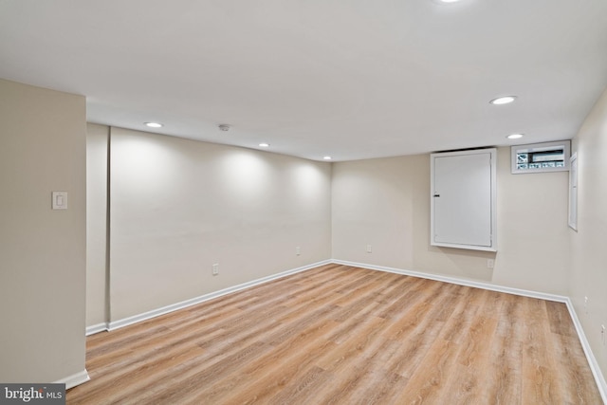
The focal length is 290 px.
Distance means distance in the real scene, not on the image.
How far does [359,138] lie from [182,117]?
2114mm

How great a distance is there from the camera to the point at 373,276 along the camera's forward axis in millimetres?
5125

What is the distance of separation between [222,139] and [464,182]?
3.63m

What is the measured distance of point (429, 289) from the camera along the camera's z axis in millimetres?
4379

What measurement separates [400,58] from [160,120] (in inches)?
91.4

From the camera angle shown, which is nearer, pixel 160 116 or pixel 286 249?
pixel 160 116

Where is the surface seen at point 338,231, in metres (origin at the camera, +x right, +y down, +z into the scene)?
(0.73, 0.62, 6.16)

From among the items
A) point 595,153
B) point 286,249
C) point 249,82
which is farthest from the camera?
point 286,249

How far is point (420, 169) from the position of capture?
16.6 ft

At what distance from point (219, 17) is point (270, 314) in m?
3.05

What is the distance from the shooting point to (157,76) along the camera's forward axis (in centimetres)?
184

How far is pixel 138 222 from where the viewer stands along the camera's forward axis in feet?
10.8

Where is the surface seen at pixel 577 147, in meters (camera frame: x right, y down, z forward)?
(3.05, -0.61, 3.25)

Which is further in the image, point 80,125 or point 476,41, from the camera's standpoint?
point 80,125

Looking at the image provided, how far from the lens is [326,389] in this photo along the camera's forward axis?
211 centimetres

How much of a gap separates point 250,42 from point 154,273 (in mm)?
2985

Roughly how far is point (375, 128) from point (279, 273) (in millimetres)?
2998

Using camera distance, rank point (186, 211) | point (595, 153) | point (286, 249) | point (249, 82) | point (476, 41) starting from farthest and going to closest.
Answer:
point (286, 249), point (186, 211), point (595, 153), point (249, 82), point (476, 41)

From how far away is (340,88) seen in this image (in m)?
2.02

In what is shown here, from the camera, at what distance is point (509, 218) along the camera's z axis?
4223 millimetres

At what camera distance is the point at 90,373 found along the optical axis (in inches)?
90.3

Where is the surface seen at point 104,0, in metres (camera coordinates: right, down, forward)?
(-0.76, -0.78, 1.12)
